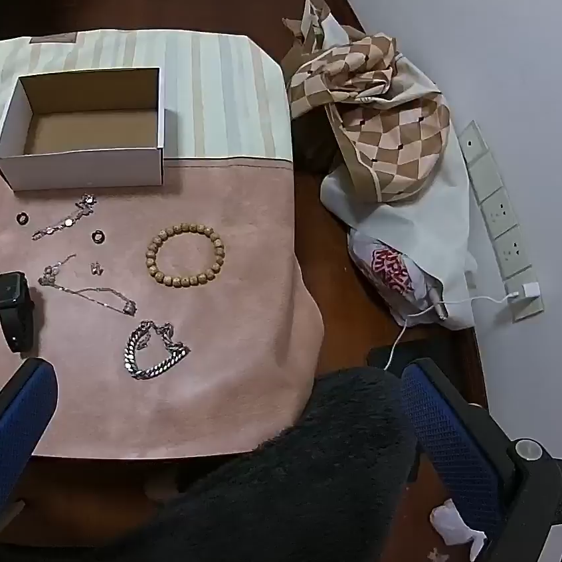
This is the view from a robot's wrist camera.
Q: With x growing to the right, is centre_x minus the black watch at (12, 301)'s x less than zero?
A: No.
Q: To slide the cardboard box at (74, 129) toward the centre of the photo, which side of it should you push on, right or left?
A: Left.
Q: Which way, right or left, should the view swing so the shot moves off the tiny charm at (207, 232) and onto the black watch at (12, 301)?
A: Left.
